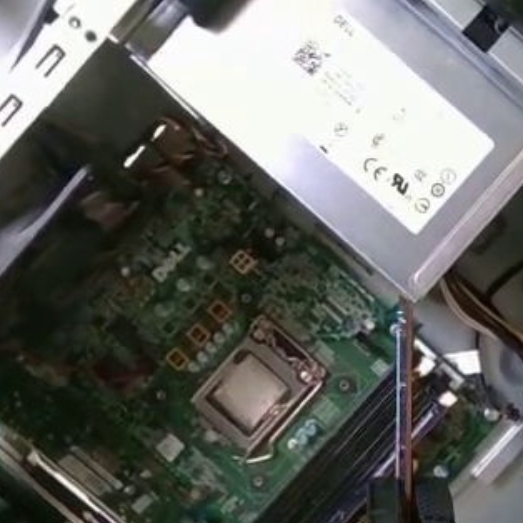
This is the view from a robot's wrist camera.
the processor socket, width
Tell me briefly.
Answer: 67 millimetres
In this picture, how far from the camera is the processor socket? Tell me briefly.
Answer: Estimated at 374 millimetres.
